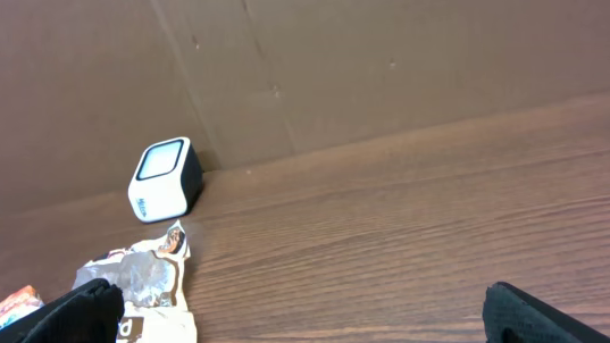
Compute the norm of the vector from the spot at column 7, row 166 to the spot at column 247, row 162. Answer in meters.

0.544 meters

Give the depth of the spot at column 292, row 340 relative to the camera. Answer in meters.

0.312 meters

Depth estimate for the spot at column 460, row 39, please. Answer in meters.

0.525 meters

